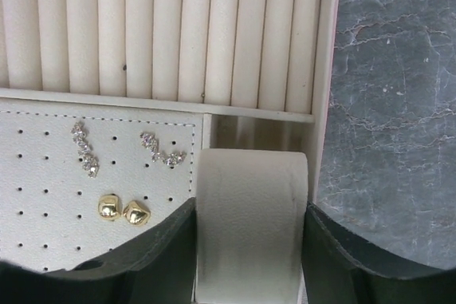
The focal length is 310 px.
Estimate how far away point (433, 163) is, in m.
0.23
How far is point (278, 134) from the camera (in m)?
0.17
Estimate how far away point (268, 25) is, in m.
0.15
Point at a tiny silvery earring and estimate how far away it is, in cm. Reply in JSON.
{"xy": [90, 163], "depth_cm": 15.1}
